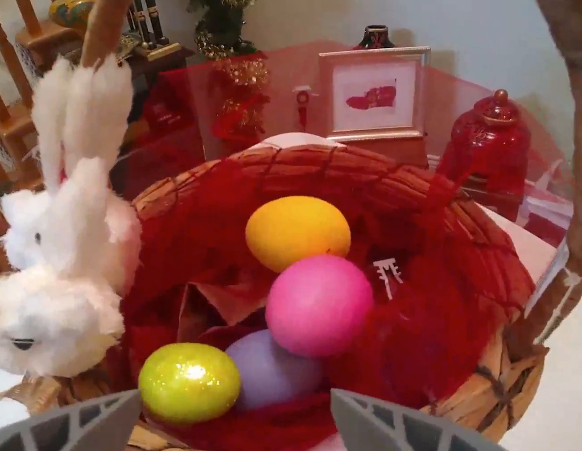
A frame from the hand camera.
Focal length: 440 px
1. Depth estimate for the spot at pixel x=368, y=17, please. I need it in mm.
1373 millimeters
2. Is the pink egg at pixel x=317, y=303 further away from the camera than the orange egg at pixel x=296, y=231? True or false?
false
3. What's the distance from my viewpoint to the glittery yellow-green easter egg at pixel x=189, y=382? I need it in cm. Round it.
16 centimeters
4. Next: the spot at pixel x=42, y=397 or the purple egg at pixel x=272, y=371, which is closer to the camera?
the spot at pixel x=42, y=397
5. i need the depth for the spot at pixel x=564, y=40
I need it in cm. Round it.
11 centimeters
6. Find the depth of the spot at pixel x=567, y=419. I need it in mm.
266 millimeters
